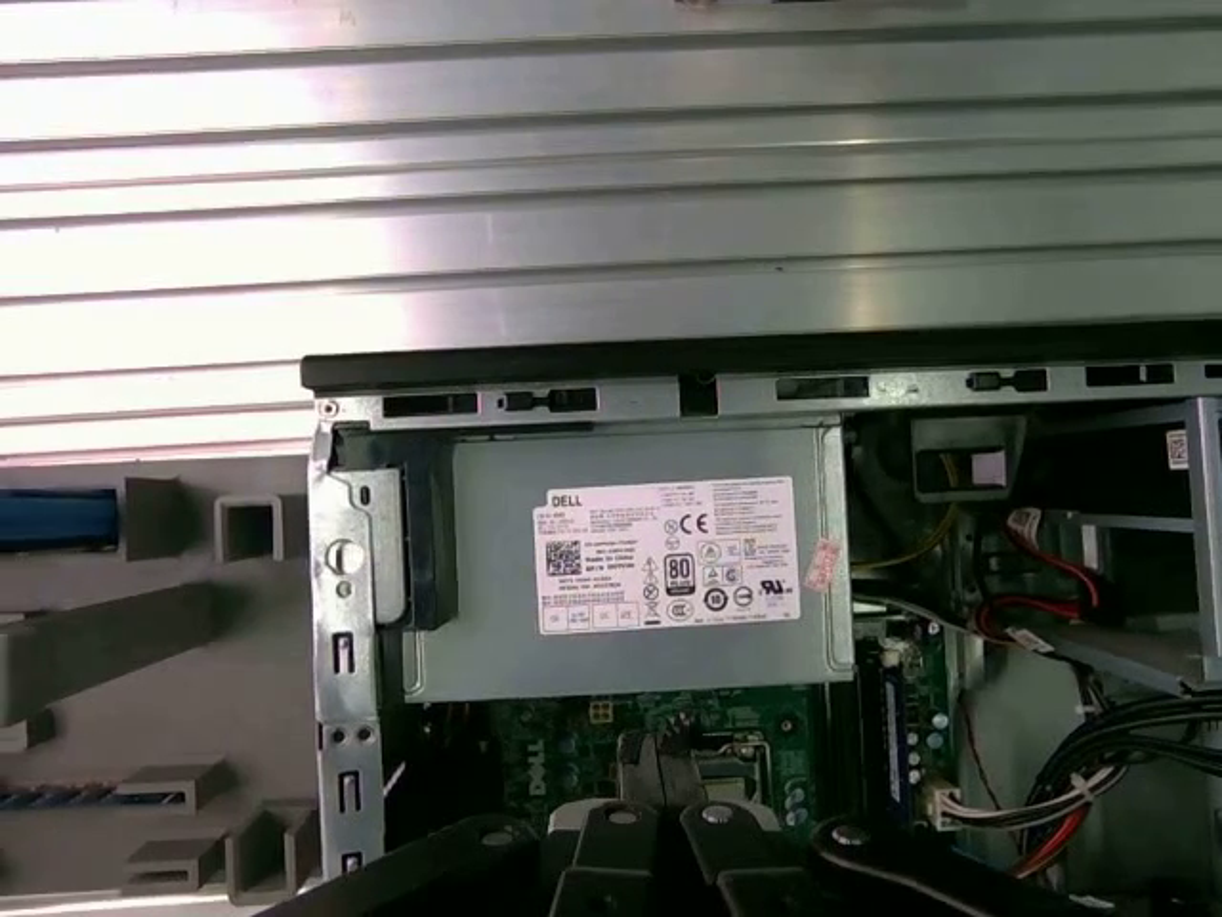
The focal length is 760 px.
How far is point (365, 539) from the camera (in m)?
0.208
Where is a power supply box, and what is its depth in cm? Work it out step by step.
Pixel: (631, 595)
Endpoints: (618, 434), (630, 690)
Size in pixels = √((630 - 618)² + (690 - 434)²) = 256 px
True size ≈ 7.5 cm
Depth = focal length × true size / size in pixels = 760 × 7.5 / 256 = 22.3 cm
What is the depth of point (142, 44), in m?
0.381
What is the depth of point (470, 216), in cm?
38.3
